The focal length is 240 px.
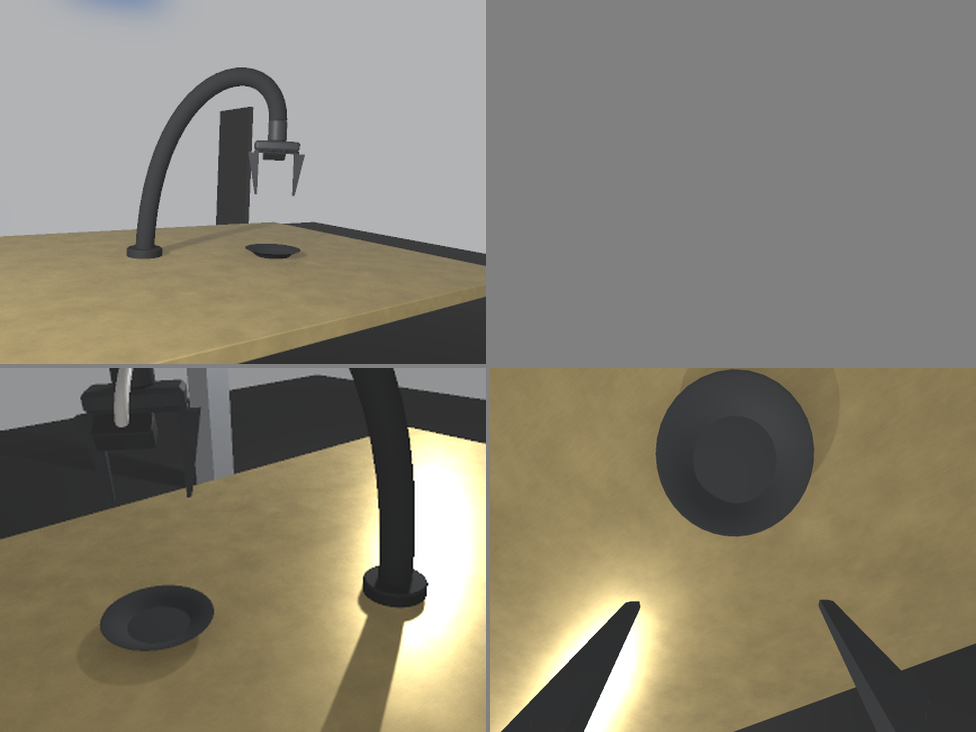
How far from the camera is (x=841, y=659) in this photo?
398mm

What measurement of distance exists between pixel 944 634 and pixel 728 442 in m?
0.423

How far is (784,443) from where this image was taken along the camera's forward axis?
23.3cm

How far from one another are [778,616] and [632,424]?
0.295 metres

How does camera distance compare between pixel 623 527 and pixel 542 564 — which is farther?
pixel 542 564

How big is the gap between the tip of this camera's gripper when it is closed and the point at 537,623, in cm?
37.5

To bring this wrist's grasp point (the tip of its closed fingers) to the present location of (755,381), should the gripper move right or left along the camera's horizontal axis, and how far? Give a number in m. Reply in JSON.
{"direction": "right", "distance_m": 0.021}

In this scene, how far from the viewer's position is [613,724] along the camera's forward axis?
0.487 metres

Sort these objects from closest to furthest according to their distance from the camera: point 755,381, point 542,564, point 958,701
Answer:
point 755,381, point 542,564, point 958,701

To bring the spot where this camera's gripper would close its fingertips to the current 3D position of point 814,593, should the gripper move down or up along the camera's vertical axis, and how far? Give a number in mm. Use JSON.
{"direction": "down", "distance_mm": 32}

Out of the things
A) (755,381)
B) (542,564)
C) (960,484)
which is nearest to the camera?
(755,381)

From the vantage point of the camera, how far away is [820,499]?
26.9 centimetres

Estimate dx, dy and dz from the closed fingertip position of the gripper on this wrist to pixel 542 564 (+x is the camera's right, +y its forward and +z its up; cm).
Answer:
(-23.9, 18.3, 0.9)

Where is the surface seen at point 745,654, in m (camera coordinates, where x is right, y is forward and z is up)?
(0.020, 0.390, -0.167)

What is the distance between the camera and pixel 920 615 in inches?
13.86

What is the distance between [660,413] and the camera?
229 millimetres

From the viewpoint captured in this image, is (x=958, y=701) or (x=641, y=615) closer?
(x=641, y=615)

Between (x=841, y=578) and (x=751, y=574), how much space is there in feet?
0.392

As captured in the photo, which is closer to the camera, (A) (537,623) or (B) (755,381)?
(B) (755,381)

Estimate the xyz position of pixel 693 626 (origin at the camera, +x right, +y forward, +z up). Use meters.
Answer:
(-0.058, 0.360, -0.113)

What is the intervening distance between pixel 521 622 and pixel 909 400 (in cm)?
54.6

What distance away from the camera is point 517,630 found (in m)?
0.361

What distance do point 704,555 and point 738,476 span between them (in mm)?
105

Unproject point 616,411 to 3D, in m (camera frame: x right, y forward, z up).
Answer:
(-0.109, 0.228, 0.130)

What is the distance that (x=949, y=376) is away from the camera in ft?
0.710

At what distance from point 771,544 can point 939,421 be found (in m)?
0.201

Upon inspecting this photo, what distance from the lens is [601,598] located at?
0.333 m
